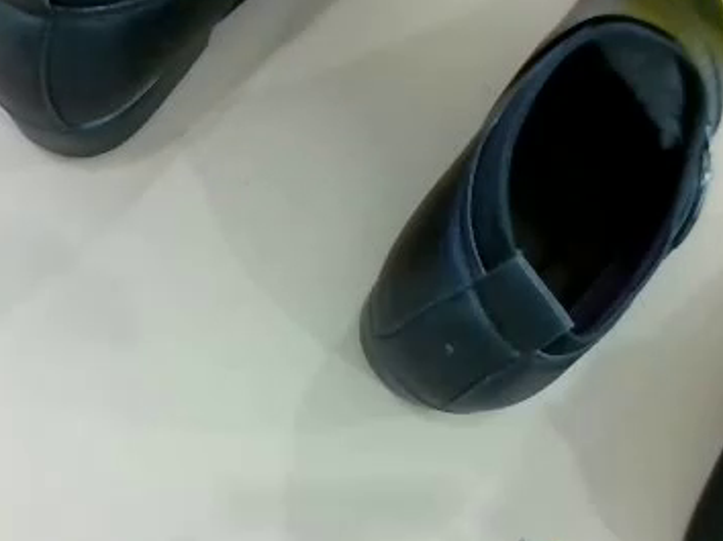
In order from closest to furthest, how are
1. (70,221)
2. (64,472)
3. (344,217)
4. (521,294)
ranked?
(521,294), (64,472), (70,221), (344,217)

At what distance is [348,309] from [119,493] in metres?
0.106

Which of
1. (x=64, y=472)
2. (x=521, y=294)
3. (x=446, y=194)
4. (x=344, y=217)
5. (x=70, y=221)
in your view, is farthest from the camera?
(x=344, y=217)

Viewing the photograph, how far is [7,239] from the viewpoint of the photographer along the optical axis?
0.252m

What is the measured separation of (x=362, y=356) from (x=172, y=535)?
0.308ft

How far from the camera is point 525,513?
26.8 cm

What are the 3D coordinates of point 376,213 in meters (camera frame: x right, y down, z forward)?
(0.006, -0.022, 0.286)

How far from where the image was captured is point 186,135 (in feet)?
0.911

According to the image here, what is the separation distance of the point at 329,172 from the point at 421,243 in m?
0.080

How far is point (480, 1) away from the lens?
0.326 m

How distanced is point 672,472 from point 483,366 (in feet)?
0.448

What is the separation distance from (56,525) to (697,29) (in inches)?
12.50

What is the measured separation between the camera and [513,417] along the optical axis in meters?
0.276

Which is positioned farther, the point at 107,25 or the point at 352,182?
the point at 352,182

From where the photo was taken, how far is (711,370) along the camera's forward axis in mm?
303

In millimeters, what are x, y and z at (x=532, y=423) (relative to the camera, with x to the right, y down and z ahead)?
(66, 58, 278)

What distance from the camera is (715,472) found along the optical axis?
287 millimetres

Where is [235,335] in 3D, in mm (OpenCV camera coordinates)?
(-45, 23, 262)

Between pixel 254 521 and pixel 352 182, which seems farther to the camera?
pixel 352 182

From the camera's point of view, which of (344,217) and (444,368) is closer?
(444,368)

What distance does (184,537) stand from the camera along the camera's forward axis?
239 millimetres

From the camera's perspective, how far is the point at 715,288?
1.033 feet

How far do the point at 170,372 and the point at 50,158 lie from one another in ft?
0.312
